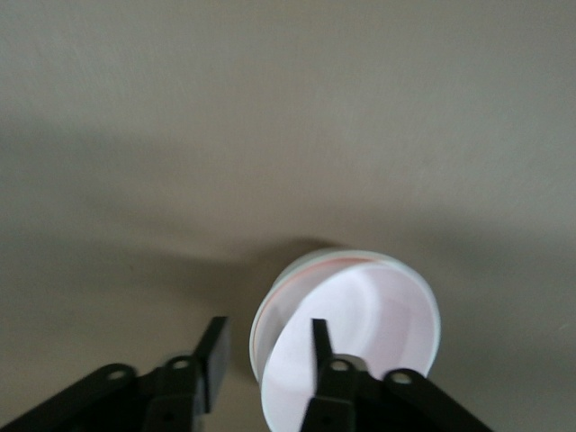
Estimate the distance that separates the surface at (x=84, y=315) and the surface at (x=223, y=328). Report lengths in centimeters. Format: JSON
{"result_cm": 14.1}

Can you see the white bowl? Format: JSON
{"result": true}

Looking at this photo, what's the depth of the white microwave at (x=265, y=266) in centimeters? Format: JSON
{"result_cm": null}

